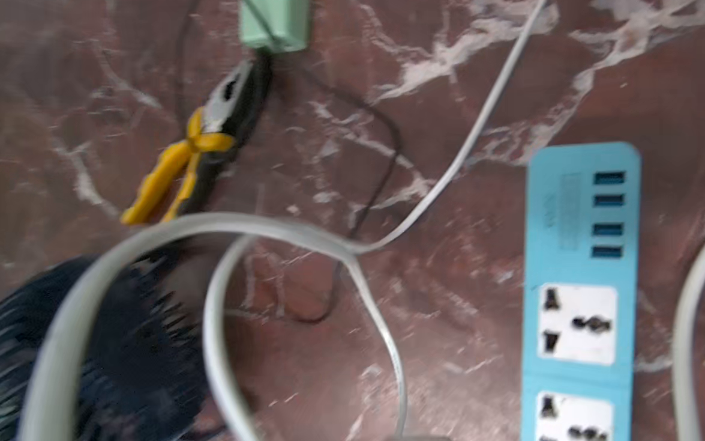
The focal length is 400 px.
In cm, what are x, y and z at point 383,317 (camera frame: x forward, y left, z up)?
(26.3, -2.2, -6.0)

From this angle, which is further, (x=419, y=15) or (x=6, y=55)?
(x=6, y=55)

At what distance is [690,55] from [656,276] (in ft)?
0.333

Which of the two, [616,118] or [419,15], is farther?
[419,15]

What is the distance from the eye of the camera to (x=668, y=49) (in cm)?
18.4

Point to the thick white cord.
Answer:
[686,405]

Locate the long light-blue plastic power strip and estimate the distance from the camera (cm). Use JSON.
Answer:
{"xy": [578, 316], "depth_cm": 17.4}

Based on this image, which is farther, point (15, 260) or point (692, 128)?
point (15, 260)

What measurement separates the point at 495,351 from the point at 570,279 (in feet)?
0.221

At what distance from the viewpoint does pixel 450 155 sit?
0.243 meters

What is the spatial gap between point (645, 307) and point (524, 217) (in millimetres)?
76

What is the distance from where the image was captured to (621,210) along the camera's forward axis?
0.167 metres

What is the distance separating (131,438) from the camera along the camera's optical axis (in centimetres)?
25.7

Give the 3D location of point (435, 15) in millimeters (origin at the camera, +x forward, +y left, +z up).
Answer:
(252, -53, 115)

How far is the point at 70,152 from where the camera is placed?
0.456 metres

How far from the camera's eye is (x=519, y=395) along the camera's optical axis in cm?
21.3

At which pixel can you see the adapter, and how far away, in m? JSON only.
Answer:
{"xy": [274, 6], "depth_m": 0.285}

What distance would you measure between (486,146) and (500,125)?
1.3 centimetres

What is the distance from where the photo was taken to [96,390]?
0.253 m

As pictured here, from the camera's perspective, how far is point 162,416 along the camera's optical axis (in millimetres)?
269
